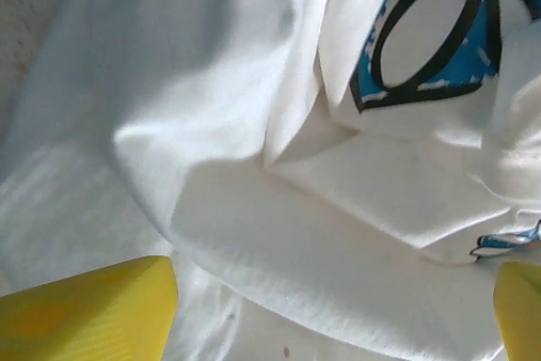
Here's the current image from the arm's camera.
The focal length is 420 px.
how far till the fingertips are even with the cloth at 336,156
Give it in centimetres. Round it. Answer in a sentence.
Depth-wise, along the approach, the cloth at 336,156 lies in front of the fingers by 13 centimetres.
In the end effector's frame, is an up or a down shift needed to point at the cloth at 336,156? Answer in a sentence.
In gripper coordinates, pointing straight at the cloth at 336,156 requires the gripper to move down.
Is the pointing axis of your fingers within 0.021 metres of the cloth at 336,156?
Nope
